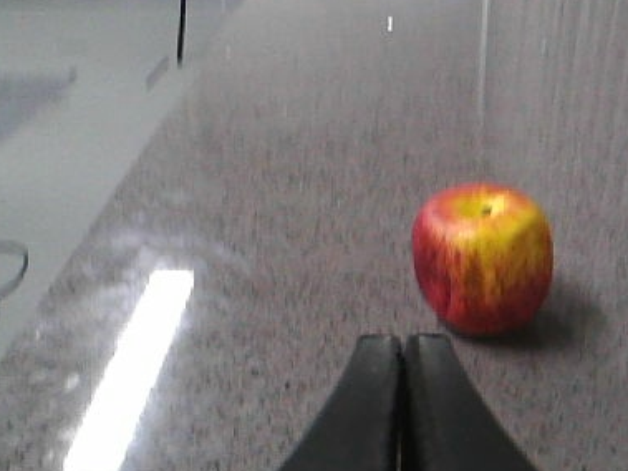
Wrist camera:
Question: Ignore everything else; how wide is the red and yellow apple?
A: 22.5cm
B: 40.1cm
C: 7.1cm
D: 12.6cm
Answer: C

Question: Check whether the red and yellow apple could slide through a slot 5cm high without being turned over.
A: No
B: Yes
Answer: A

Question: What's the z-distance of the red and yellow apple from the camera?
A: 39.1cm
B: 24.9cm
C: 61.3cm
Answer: A

